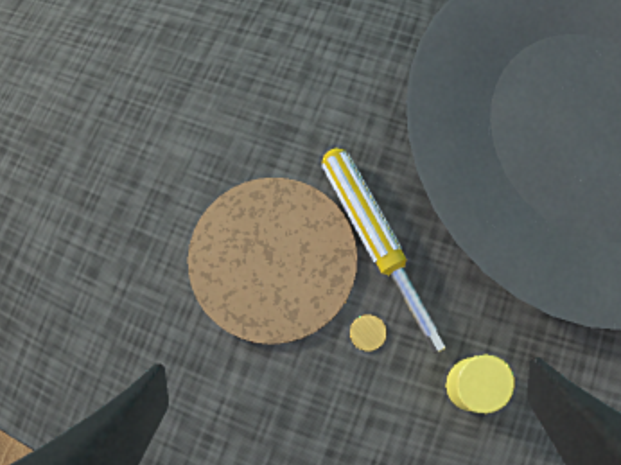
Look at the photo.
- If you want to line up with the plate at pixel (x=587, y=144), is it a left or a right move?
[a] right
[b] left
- a
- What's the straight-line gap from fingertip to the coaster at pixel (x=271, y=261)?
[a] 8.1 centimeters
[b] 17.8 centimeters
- b
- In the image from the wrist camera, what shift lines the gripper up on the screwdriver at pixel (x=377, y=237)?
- 1.9 centimeters right / 0.4 centimeters up
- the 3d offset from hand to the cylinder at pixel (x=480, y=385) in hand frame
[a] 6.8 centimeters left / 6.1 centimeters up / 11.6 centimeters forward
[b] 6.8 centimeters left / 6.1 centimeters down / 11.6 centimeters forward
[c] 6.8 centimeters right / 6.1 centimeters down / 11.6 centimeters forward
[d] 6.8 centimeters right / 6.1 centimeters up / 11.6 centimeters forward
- c
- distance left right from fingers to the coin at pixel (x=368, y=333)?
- 1.4 centimeters right
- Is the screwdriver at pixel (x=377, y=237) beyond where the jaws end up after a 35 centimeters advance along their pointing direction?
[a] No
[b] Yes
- a
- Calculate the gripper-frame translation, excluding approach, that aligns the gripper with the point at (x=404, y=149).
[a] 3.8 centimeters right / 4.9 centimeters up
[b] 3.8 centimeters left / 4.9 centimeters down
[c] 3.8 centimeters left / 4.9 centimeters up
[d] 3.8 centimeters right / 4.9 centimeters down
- a
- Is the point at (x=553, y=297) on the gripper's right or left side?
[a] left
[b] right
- b
